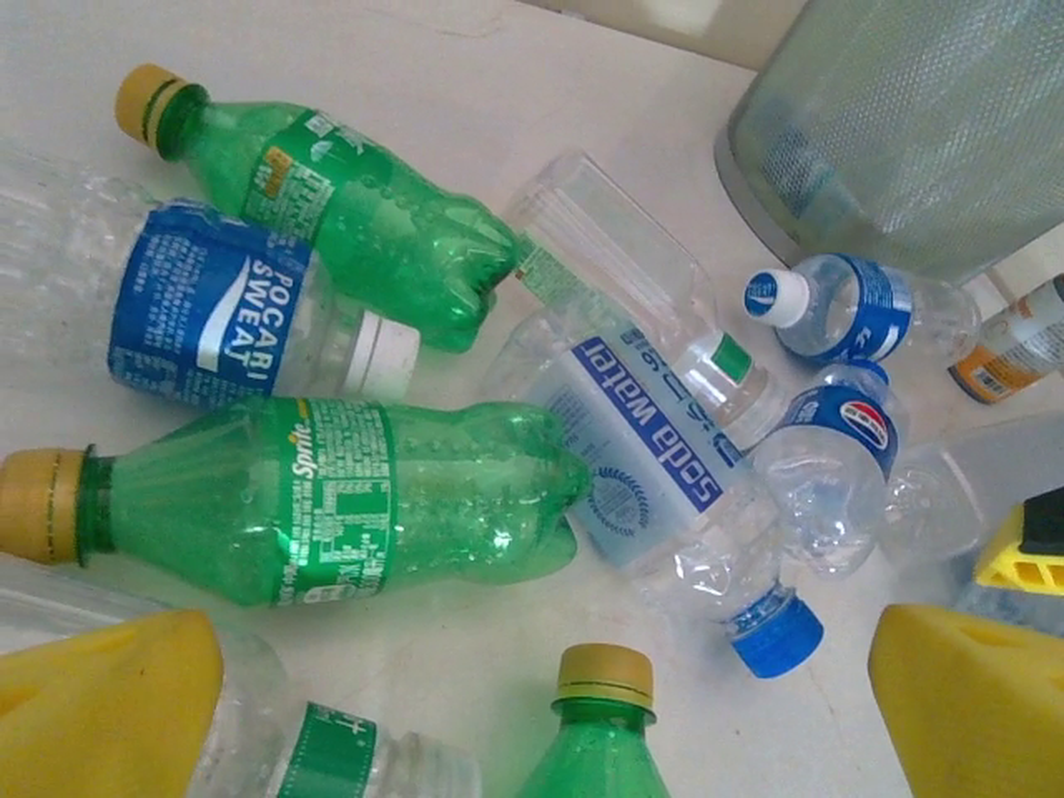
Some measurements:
Input: Is this statement true or false: the yellow cap near 596,669 is larger than the Pocari bottle near 840,308 in real life?
a) false b) true
Output: a
Input: Suppose someone insists the yellow cap near 596,669 is not farther from the camera than the Pocari bottle near 840,308. Are they right or wrong?
a) right b) wrong
Output: a
Input: Held at the same distance in front of a wrist camera, which would block less of the view, the Pocari bottle near 840,308 or the yellow cap near 596,669?
a) the yellow cap b) the Pocari bottle
Output: a
Input: If a function returns true when its first argument is farther from the camera, does `check(the Pocari bottle near 840,308, the yellow cap near 596,669)` return true?
a) no b) yes
Output: b
Input: If you widened the canvas to add room next to the green Sprite bottle near 411,248 on the side away from the Pocari bottle near 840,308, which edge would you extend, left or right?
a) right b) left
Output: b
Input: If this image were projected onto a thin translucent screen, which side of the green Sprite bottle near 411,248 would the yellow cap near 596,669 seem to be on, right or left, to someone standing beside the projector?
a) left b) right
Output: b
